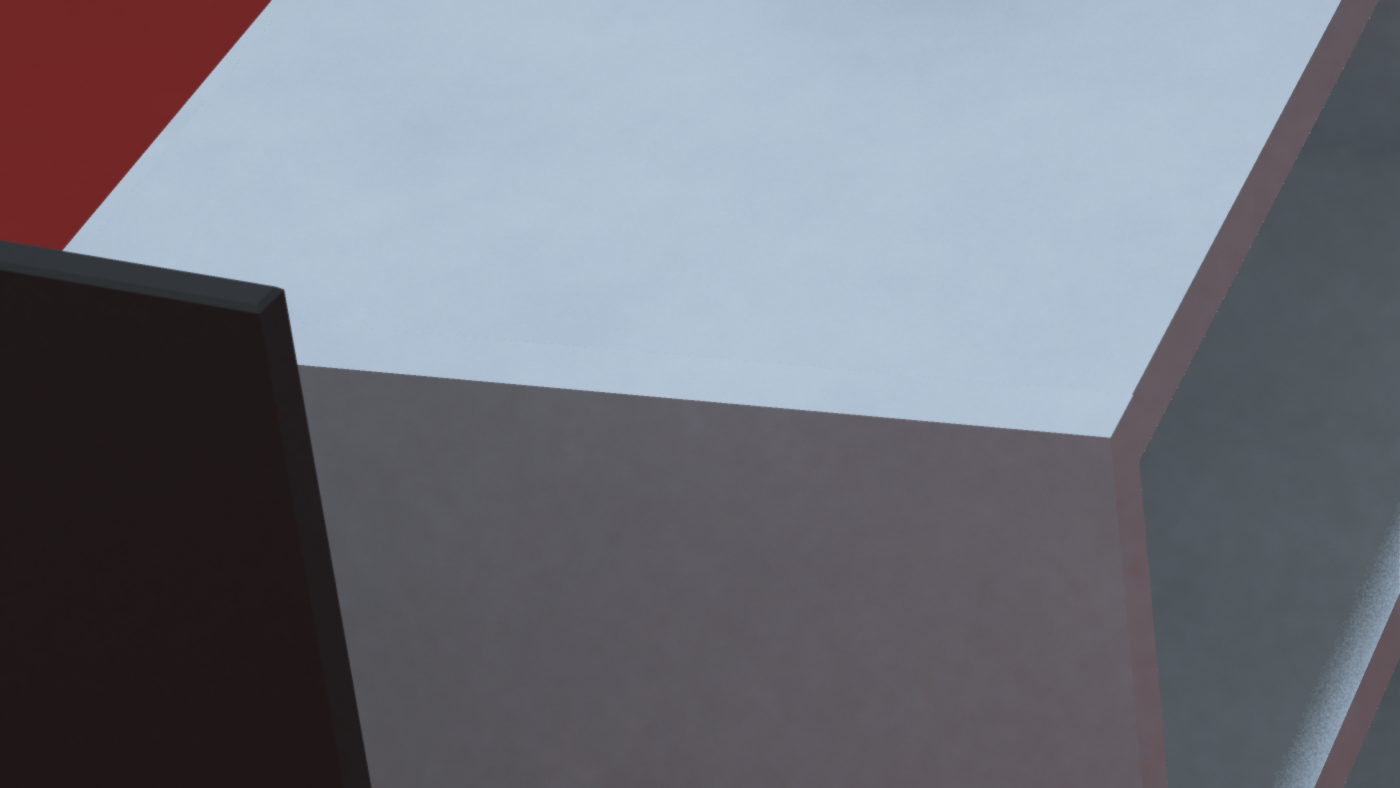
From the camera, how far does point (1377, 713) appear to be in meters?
1.552

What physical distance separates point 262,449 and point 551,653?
201 mm

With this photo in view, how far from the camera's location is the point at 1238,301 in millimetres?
1430

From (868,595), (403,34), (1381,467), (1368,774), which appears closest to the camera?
(868,595)

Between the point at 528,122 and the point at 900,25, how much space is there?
8.3 cm

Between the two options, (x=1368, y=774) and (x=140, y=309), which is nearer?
(x=140, y=309)

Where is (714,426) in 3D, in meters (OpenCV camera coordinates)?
(0.003, 0.006, 1.112)

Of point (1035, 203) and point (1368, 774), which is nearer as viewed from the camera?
point (1035, 203)

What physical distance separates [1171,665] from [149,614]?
1.189ft

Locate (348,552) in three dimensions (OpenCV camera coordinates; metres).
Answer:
(-0.070, 0.031, 1.160)

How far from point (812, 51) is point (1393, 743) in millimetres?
387

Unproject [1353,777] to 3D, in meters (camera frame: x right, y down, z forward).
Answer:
(0.171, 0.100, 1.529)

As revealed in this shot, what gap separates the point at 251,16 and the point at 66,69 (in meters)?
0.067

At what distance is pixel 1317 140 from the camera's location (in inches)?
58.70

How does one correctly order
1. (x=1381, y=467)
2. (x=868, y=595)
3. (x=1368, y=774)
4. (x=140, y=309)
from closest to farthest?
1. (x=140, y=309)
2. (x=868, y=595)
3. (x=1381, y=467)
4. (x=1368, y=774)

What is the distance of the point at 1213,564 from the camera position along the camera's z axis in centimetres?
133.3

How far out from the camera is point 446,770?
3.877ft

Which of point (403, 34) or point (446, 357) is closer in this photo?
point (446, 357)

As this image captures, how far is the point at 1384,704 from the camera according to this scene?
1555 mm

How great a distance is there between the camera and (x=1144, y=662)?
43.99 inches

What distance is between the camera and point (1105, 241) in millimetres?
1145

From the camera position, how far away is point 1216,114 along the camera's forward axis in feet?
3.883

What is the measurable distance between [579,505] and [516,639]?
3.8 cm
